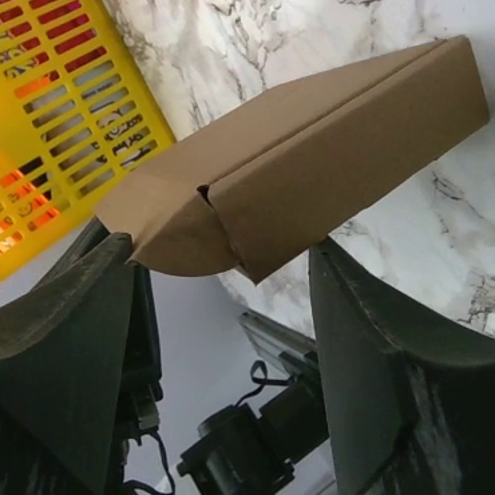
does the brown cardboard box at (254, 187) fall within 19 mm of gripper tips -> nope
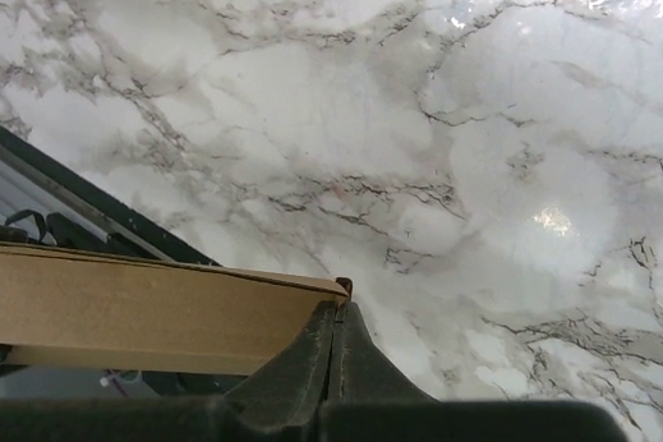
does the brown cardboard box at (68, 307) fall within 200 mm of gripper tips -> yep
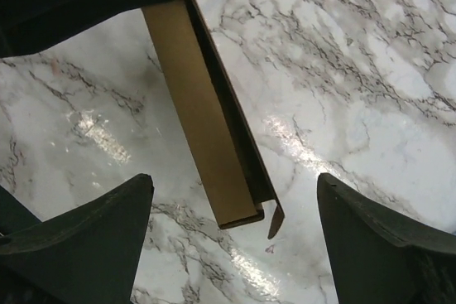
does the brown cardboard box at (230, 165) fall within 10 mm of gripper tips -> nope
